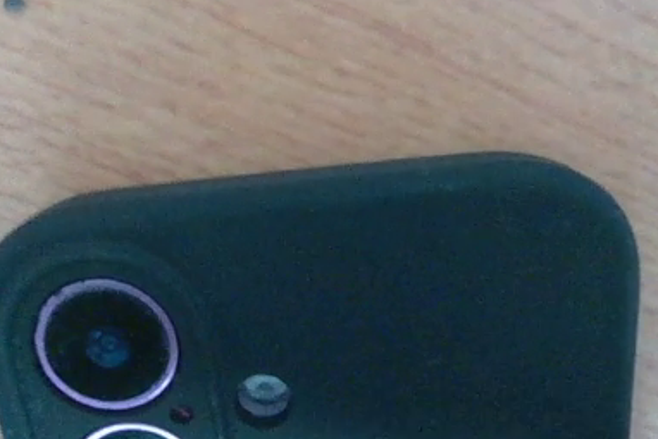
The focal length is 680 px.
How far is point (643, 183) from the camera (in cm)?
8.3
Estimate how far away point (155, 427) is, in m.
0.080
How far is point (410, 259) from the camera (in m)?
0.074
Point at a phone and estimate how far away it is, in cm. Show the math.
Location: (316, 407)
Opposite edges: (0, 420), (627, 420)
Span in the image = 627 - 0 = 627 px
True span ≈ 7.7 cm
Distance from the camera = focal length * true span / span in the image = 680 * 7.7 / 627 = 8.4 cm
